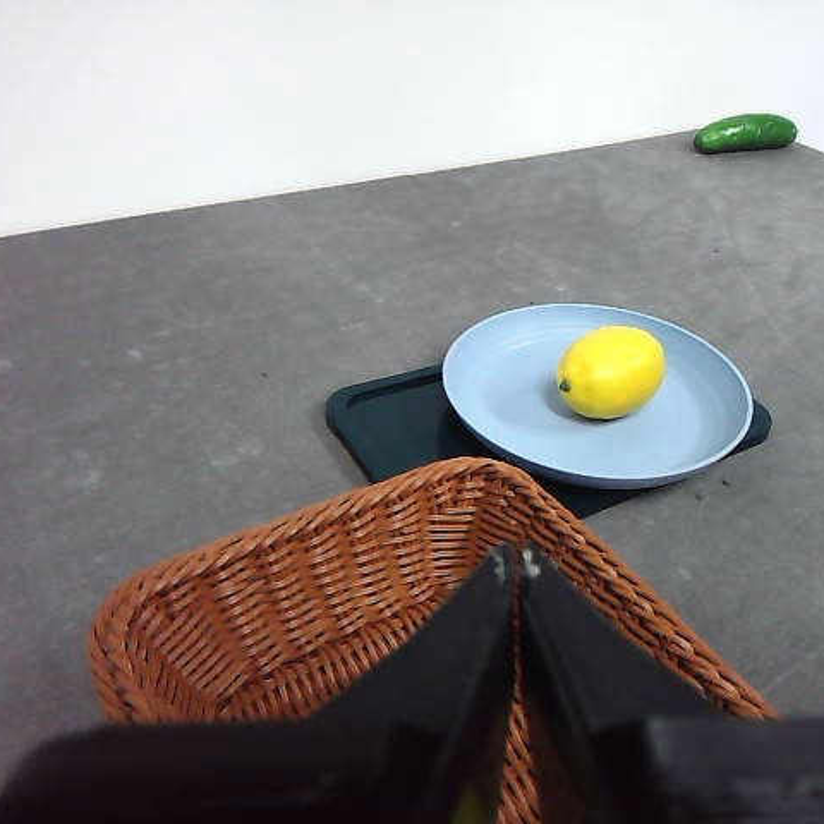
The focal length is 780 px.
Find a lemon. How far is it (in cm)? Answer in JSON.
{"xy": [610, 371], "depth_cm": 49.2}
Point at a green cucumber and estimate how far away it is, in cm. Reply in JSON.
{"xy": [744, 131], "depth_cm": 99.3}
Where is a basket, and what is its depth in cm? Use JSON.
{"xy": [299, 601], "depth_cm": 34.3}
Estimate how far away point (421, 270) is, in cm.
67.7
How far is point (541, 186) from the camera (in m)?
0.859
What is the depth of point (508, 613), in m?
0.110
